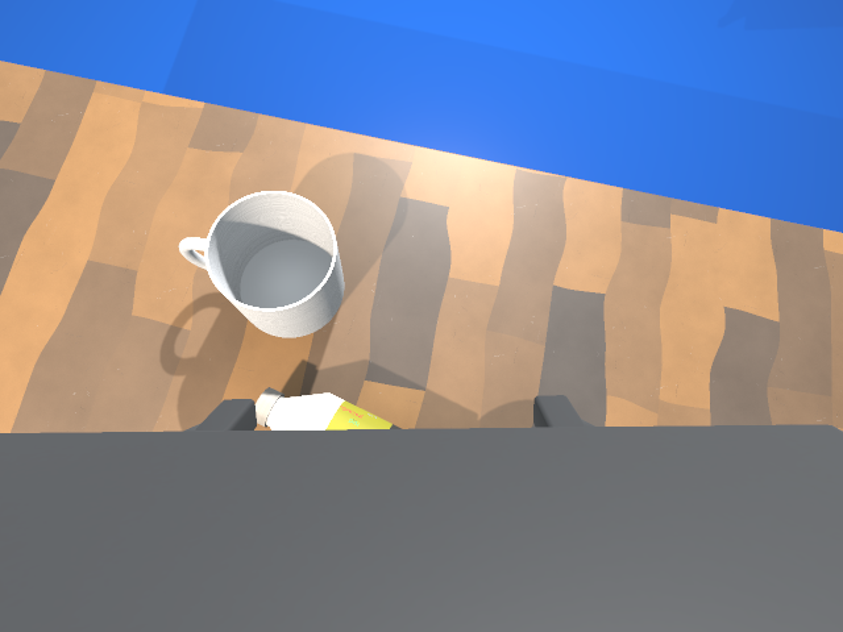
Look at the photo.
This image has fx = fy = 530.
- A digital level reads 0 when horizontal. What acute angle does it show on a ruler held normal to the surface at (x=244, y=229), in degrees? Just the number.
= 0
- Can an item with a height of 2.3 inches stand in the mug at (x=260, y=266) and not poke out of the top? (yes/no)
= Yes.
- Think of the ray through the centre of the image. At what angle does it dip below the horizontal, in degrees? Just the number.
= 74
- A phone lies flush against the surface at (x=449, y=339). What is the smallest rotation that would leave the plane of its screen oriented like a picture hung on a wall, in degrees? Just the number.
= 90
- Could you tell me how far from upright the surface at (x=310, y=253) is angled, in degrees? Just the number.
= 90
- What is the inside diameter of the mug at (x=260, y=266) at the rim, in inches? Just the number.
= 3.7
